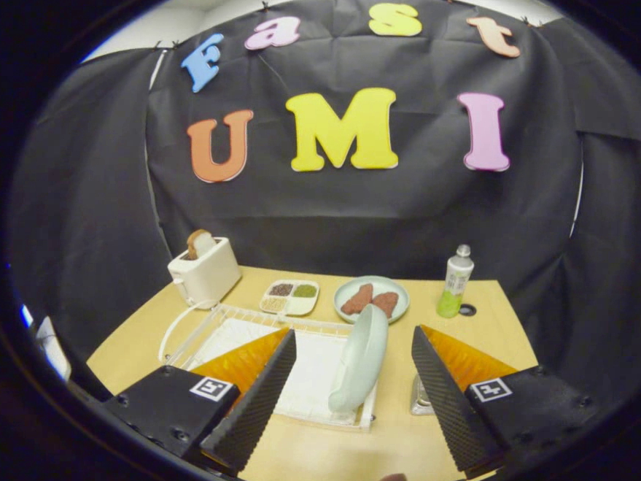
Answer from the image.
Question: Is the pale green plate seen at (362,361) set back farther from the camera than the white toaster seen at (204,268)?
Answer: no

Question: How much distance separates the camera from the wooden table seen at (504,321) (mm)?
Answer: Depth: 429 millimeters.

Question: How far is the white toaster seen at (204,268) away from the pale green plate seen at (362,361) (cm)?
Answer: About 54.0 centimeters.

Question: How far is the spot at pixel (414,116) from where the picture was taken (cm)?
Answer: Close to 59.7 centimeters.

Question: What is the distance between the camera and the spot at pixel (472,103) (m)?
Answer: The depth is 0.507 meters.

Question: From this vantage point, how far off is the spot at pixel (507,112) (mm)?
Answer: 472 millimeters or so.

